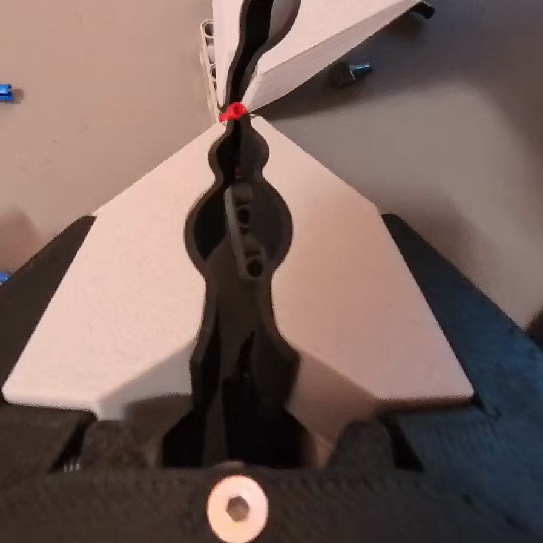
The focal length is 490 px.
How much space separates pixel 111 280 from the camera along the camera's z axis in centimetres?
8.1

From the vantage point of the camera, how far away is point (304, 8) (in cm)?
11.1

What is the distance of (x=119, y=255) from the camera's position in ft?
0.278

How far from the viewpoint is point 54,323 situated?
0.074m

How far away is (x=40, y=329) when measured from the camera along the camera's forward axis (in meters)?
0.074

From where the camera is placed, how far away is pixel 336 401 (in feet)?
0.234

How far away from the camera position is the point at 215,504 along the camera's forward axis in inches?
2.22

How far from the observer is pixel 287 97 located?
164 millimetres
